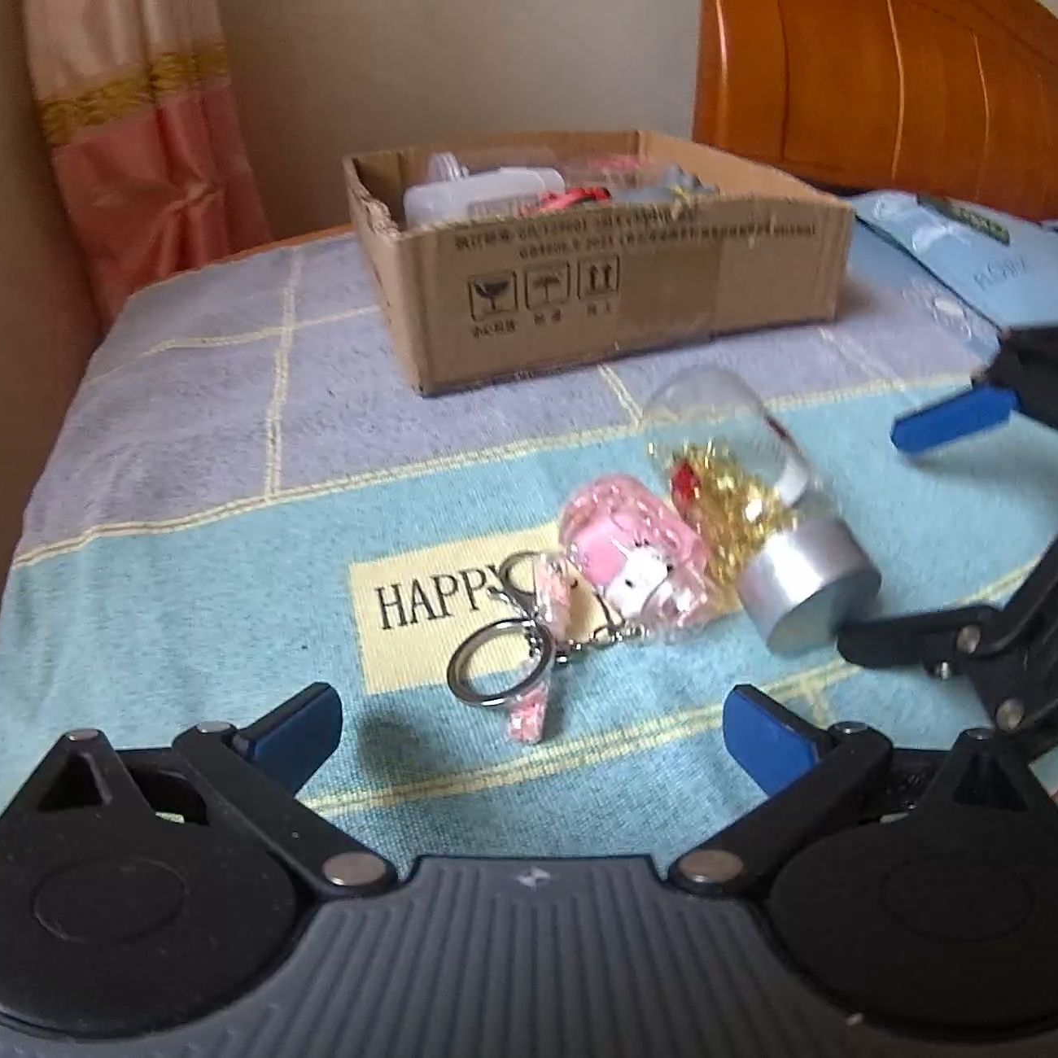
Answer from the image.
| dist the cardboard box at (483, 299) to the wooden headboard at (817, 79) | 0.89 meters |
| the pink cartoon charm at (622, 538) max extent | 0.05 meters |
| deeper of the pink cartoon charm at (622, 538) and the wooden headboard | the wooden headboard |
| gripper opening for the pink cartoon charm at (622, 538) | 0.03 meters |
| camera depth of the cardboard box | 0.23 meters |
